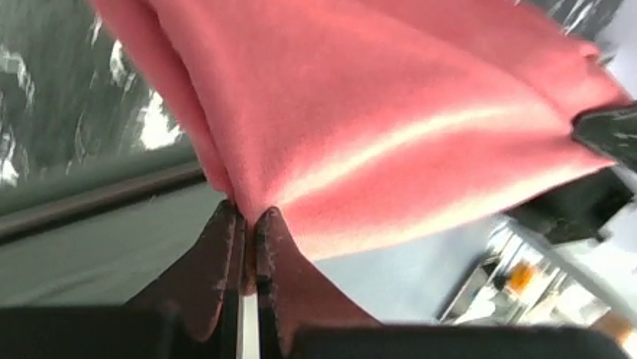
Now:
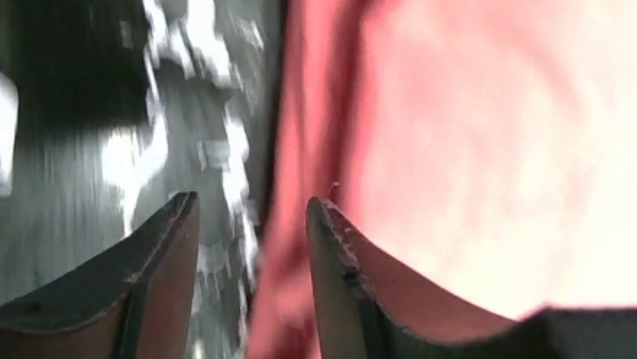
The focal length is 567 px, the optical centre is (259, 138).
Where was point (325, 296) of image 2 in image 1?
on the gripper
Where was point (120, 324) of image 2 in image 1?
on the gripper
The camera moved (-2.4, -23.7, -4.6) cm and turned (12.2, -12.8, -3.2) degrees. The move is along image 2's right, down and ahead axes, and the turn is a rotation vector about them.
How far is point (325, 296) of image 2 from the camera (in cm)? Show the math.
In image 1: it moves with the camera, so can't triangulate
Estimated depth ≈ 11.9 cm
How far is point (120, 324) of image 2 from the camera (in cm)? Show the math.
In image 1: it moves with the camera, so can't triangulate
Estimated depth ≈ 7.2 cm
